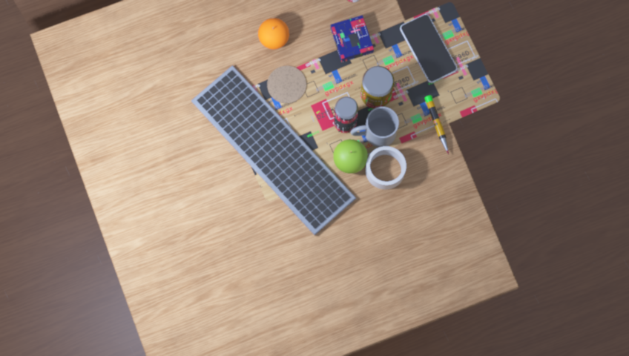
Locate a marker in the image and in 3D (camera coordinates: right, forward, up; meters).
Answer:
(437,121), at (0.288, 3.265, 0.133)

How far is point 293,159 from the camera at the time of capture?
3244mm

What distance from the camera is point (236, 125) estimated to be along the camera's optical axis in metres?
3.262

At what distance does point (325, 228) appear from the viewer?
322.5cm

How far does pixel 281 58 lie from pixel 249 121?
0.576 feet

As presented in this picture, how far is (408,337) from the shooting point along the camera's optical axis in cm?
395.2

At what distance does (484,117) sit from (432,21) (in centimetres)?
82.2

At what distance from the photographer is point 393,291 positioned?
10.473 feet

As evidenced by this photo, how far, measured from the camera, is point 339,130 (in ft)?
10.694

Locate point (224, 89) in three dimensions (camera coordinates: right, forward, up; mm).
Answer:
(-212, 3282, 209)

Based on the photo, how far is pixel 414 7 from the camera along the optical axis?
4.175m

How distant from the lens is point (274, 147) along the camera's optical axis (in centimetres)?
325.4

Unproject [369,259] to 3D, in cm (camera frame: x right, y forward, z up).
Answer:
(12.6, 320.9, -18.7)

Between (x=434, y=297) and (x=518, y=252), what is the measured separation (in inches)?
34.62

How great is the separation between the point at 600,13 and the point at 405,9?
585 mm

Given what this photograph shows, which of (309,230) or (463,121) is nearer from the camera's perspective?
(309,230)

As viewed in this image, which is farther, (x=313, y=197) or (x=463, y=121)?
(x=463, y=121)

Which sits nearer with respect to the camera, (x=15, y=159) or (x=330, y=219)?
(x=330, y=219)
